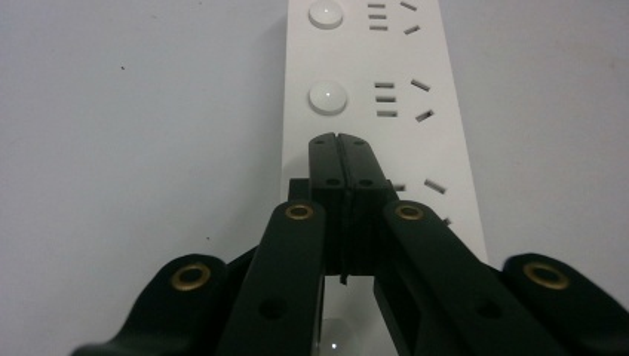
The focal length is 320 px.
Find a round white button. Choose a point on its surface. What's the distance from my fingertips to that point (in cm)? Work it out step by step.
Where the fingertips would meet: pixel (328, 164), depth ≈ 10.8 cm
Round white button: pixel (324, 18), depth ≈ 13.8 cm
Ahead = object depth - fingertip depth = 13.8 - 10.8 = 3.0 cm
Right of the fingertips ≈ -0.1 cm
Down from the fingertips ≈ -6.4 cm
Distance = √(ahead² + right² + down²) = √(3.0² + (-0.1)² + (-6.4)²) = 7.1 cm
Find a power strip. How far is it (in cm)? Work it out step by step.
Location: (370, 91)
Opposite edges: (284, 130), (462, 130)
Apparent size = 462 - 284 = 178 px
True size ≈ 6.8 cm
Depth = focal length × true size / apparent size = 320 × 6.8 / 178 = 12.2 cm
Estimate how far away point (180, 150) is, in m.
0.149
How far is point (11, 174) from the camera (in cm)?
14.2
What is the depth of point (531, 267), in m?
0.062
